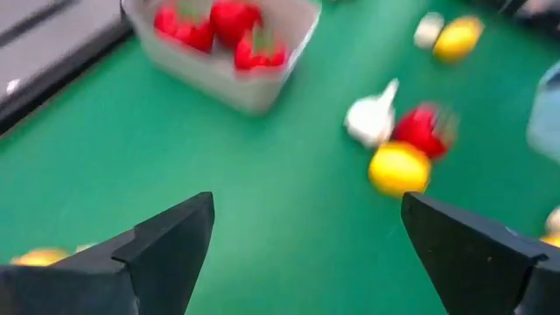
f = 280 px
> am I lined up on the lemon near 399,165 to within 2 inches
No.
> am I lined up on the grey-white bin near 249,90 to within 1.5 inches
No.
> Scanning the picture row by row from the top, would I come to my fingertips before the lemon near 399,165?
No.
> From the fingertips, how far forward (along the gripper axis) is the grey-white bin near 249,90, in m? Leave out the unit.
0.230
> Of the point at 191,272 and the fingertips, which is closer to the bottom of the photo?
The point at 191,272.
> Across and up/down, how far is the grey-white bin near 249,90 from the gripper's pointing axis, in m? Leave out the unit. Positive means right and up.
(-0.048, 0.020)
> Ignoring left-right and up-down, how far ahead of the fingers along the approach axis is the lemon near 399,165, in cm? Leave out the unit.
20.4
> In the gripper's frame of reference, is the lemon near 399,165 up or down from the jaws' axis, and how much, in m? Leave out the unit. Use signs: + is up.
-0.060
